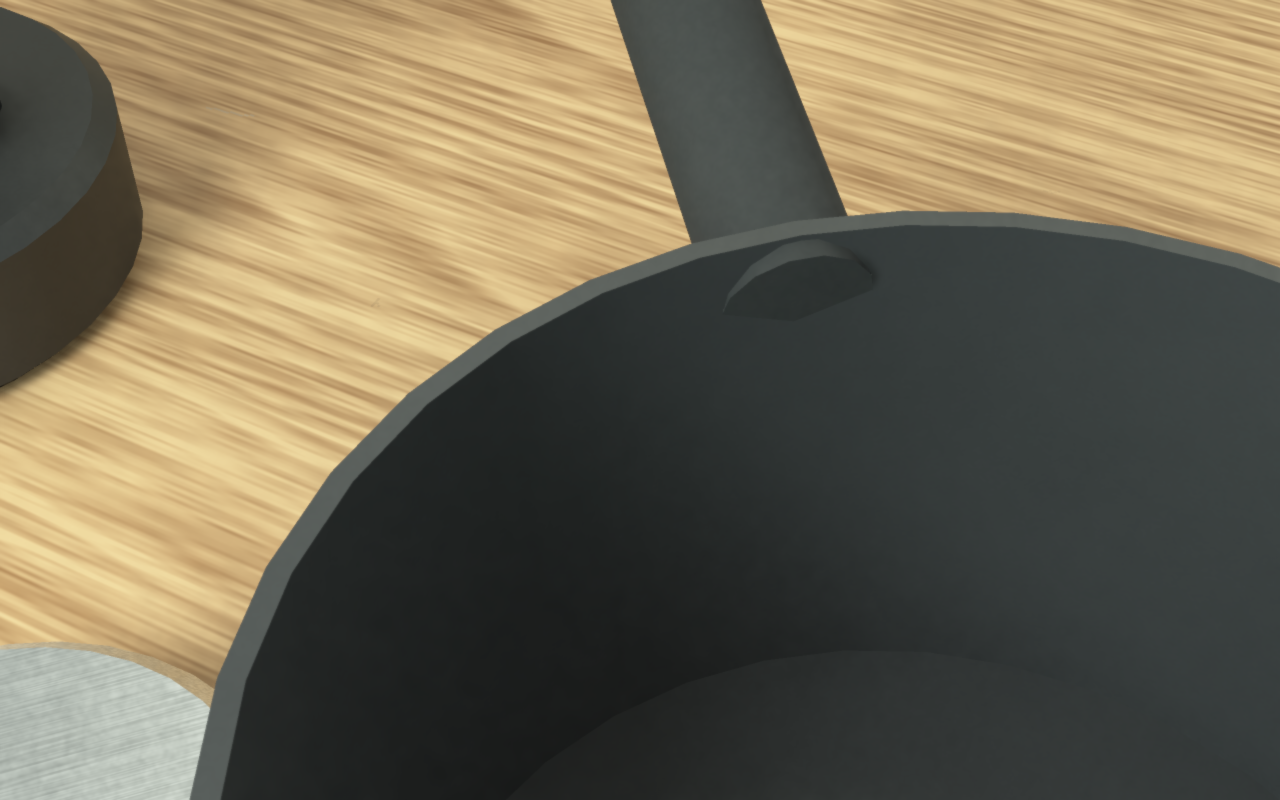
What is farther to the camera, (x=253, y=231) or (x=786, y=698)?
(x=253, y=231)

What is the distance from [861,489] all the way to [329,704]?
0.311 ft

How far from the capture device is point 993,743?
0.911 feet

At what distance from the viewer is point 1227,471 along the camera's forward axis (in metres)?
0.243

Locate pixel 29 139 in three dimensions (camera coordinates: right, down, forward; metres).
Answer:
(-0.120, -0.051, 0.337)

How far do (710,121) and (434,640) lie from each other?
0.081 meters

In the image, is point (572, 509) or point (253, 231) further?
point (253, 231)

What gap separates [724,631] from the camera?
0.916ft

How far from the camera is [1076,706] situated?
0.283 m

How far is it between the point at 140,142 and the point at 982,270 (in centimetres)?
23.1

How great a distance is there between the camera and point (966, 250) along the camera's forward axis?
0.230 metres

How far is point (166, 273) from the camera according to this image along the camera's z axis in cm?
36.2

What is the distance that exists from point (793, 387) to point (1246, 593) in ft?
0.246

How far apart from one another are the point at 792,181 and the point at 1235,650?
102 mm

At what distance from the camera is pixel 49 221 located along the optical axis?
1.064 ft

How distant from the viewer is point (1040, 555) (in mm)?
269

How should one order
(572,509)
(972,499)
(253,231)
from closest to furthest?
(572,509), (972,499), (253,231)

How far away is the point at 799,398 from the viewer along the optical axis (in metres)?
0.247

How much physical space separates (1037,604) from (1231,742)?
0.037 meters

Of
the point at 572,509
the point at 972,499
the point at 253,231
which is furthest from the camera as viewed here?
the point at 253,231

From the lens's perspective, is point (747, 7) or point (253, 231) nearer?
point (747, 7)

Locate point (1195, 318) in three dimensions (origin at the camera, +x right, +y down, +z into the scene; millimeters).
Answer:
(74, -11, 229)

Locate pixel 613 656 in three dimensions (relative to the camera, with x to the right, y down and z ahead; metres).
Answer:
(-0.004, 0.040, 0.270)
